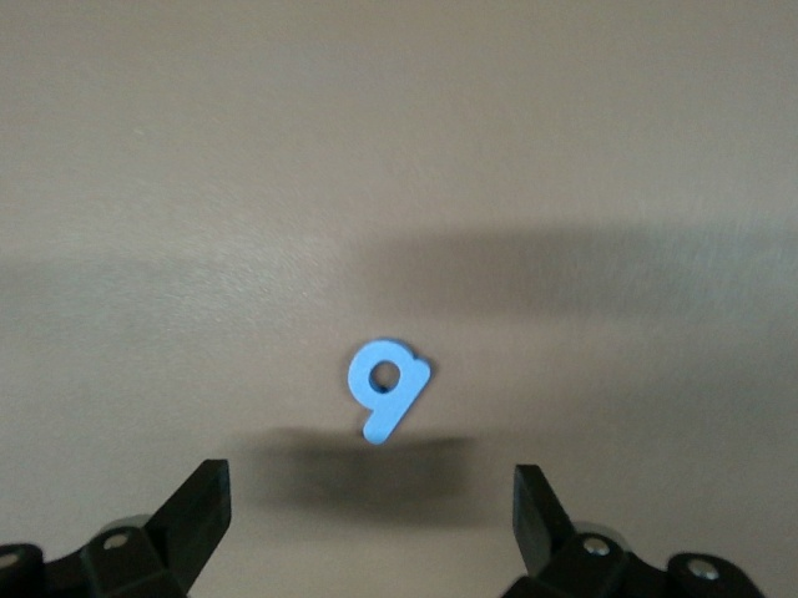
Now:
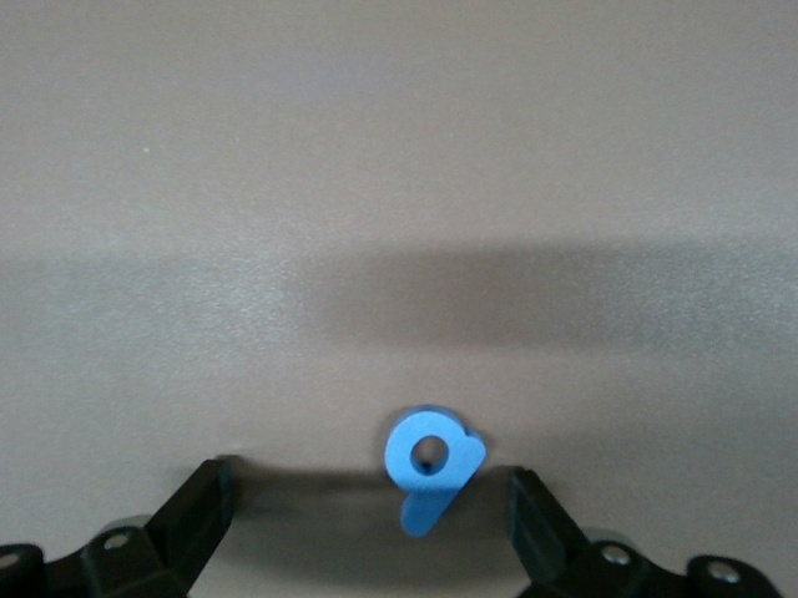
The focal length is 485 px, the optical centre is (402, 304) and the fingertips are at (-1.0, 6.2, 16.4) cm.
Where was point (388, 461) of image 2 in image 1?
[351, 383]
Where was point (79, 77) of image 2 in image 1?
[73, 72]
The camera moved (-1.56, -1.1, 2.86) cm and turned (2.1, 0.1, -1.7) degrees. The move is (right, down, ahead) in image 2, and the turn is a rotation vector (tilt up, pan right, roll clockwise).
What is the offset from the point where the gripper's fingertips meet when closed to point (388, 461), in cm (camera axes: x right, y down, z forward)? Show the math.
In image 1: (351, 383)
Lens distortion: small
Without the rotation = (351, 383) rotated by (-2.1, -0.1, 1.7) degrees = (347, 400)
Shift in y = 400 − 461 = -61 px
Pixels from centre = 400 − 304 = 96 px
Depth = (focal length × move down − pixels from centre × move ahead) / shift = (485 × (-1.1) − 96 × 2.86) / (-61) = (-533.5 − 274.56) / (-61) = -808.06 / (-61) = 13.2 cm
Right of the camera = (x − centre x) × depth / focal length = (388 − 402) × 13.2 / 485 = -0.4 cm
Down from the camera = (y − centre y) × depth / focal length = (461 − 304) × 13.2 / 485 = 4.3 cm
From the fingertips = (right, down, depth) − fingertips = (-0.4, 4.3, 13.2) − (-1.0, 6.2, 16.4) = (0.6, -1.9, -3.2) cm
If I closed now, would that point be between the fingertips? no
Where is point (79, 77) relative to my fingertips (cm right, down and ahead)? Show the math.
In image 1: (73, 72)
Lens distortion: small
Without the rotation = (73, 72) rotated by (-2.1, -0.1, 1.7) degrees = (84, 84)
Shift in y = 84 − 77 = 7 px, too small to triangulate
Depth by eye ≈ 14.5 cm
Right of the camera ≈ -9.8 cm
Down from the camera ≈ -6.9 cm
From the fingertips = (right, down, depth) − fingertips = (-9.8, -6.9, 14.5) − (-1.0, 6.2, 16.4) = (-8.8, -13.1, -1.9) cm
If I closed now, would that point be between the fingertips? no
